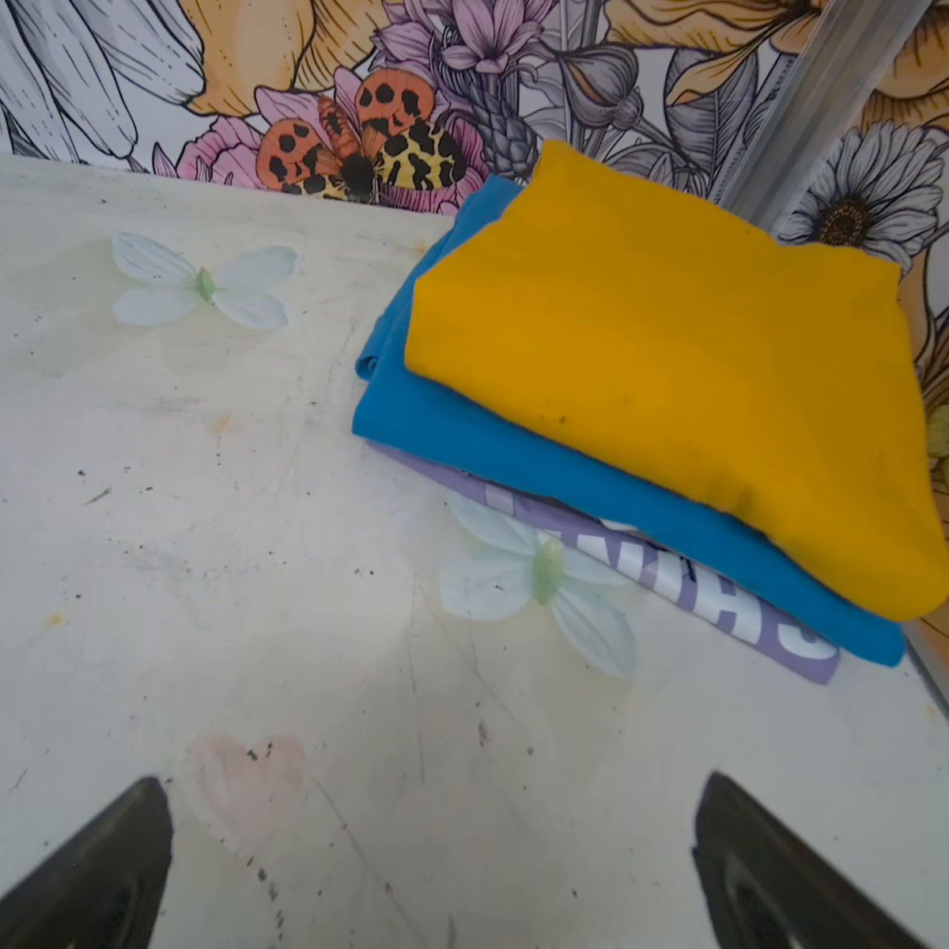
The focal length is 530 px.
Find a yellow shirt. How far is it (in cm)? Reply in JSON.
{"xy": [708, 353], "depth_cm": 18.9}
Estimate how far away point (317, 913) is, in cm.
15.1
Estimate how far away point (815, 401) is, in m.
0.197
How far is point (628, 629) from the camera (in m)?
0.223
